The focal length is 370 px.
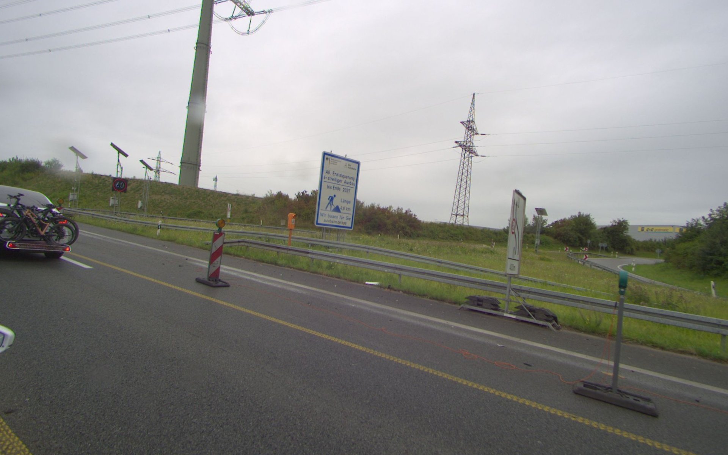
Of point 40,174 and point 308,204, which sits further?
point 40,174

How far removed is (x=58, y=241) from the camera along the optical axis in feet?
26.3

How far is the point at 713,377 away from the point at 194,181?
273 ft

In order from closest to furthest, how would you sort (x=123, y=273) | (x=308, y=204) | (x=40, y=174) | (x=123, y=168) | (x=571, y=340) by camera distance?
(x=571, y=340)
(x=123, y=273)
(x=123, y=168)
(x=308, y=204)
(x=40, y=174)

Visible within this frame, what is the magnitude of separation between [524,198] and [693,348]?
458cm

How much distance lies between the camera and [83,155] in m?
36.5

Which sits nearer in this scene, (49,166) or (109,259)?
(109,259)

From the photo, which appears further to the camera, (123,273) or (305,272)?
(305,272)

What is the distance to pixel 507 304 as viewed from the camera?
10484 mm

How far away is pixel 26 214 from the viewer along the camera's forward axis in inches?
308

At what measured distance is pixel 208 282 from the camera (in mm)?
8577

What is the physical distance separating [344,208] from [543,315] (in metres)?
15.6

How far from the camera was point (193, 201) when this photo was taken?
6029 centimetres

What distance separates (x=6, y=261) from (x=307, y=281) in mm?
6618

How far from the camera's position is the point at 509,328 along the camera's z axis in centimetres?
798

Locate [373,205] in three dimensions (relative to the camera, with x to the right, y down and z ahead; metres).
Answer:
(1.57, -5.94, 72.34)

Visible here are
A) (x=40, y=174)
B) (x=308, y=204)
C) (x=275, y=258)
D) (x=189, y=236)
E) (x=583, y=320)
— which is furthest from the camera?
(x=40, y=174)

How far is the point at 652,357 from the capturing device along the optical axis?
22.8 ft

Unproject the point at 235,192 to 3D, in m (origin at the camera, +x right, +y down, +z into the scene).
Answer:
(-22.46, -7.47, 64.70)

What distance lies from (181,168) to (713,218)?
281ft

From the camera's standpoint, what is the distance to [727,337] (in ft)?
25.9

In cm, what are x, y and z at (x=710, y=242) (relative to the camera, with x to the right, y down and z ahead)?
(3326, 47, 3610)

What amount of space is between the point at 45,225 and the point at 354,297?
680 cm
